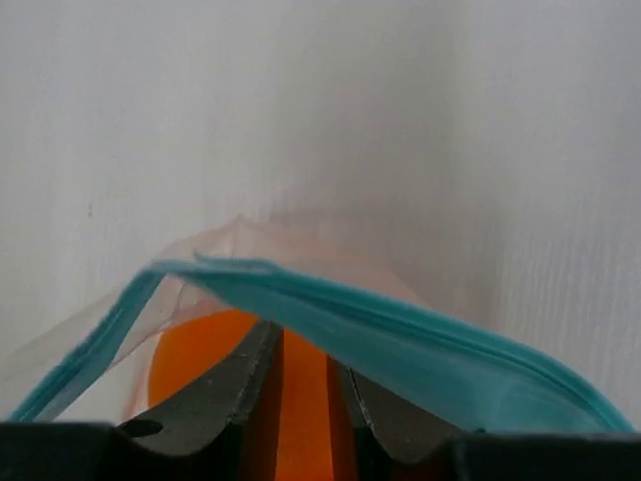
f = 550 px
Need to know the nearer one: the point at [24, 315] or the point at [488, 170].
=> The point at [488, 170]
Along the viewing direction, how far away is the point at [636, 334]? (Unit: inches)
=> 7.1 inches
Estimate the camera's range to the point at [480, 335]. (Unit: inches)
=> 7.7 inches
Where along the depth axis is the point at [86, 193], counting from the camera? (Unit: inches)
=> 10.9 inches
Give me the range from the camera to the point at [607, 286]. (Unit: inches)
=> 7.2 inches
Determine the distance from the point at [543, 342] to the point at [636, 334]. (Unit: inches)
=> 1.1 inches
Based on this photo, what's the distance between the point at [480, 335] and the point at [488, 170]? (Unit: inches)
=> 2.3 inches
